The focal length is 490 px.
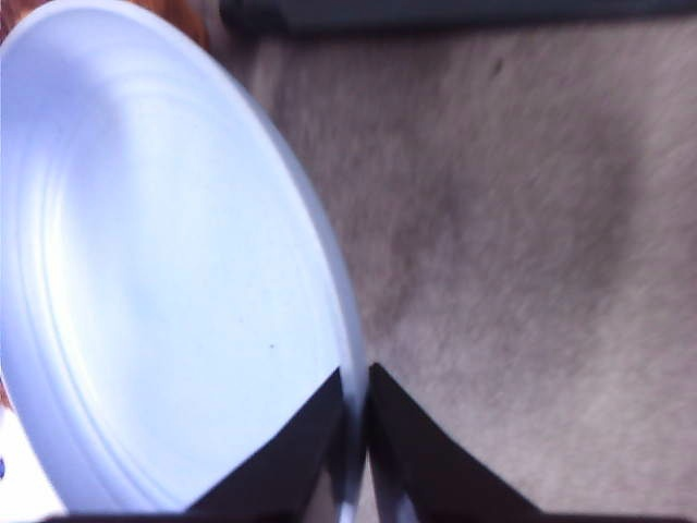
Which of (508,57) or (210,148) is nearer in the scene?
(210,148)

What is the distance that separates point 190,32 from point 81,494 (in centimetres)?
24.5

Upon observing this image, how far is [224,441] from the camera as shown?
16.9 cm

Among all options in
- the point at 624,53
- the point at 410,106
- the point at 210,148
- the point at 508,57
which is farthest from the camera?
the point at 410,106

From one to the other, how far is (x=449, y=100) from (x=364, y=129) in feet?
0.148

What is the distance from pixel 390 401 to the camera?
10.1 cm

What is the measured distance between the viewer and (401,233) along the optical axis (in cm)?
23.0

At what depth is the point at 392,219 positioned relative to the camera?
23.3 cm

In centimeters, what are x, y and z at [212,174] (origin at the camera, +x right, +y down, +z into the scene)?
(-4.3, -2.5, 14.5)

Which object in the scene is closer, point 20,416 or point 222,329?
point 222,329

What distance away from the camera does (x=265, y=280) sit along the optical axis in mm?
141

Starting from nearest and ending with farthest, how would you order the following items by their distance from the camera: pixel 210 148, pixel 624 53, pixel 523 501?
pixel 523 501
pixel 210 148
pixel 624 53

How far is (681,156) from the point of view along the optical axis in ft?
0.559

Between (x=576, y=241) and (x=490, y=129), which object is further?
(x=490, y=129)

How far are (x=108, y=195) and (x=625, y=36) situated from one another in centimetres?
20.0

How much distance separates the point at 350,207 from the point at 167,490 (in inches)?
5.74

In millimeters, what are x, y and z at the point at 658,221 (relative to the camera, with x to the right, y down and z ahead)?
(105, -13, 173)

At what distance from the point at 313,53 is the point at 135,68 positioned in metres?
0.139

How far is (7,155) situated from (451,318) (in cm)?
19.0

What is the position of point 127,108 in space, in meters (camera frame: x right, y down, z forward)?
(-0.074, -0.049, 0.158)

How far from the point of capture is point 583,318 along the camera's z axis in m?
0.185

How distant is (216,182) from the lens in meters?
0.145

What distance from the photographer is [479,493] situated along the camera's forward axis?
0.070 m
